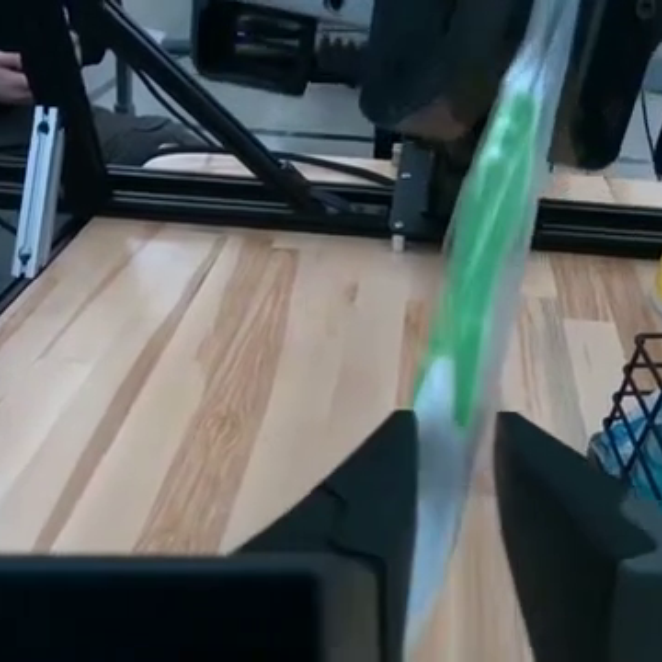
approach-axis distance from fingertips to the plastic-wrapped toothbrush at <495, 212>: 1cm
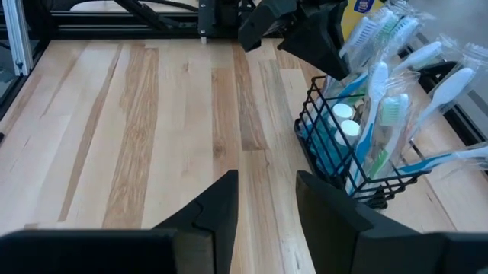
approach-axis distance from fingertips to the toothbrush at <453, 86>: 10cm
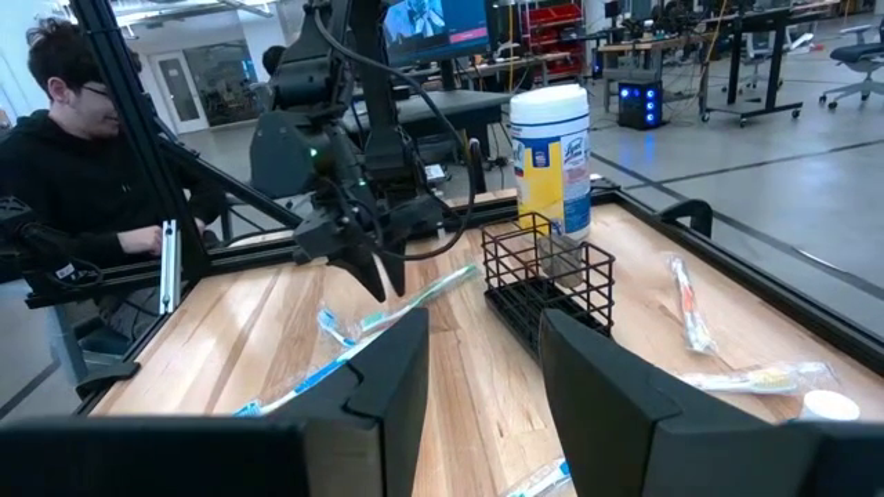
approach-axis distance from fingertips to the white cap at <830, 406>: 18cm
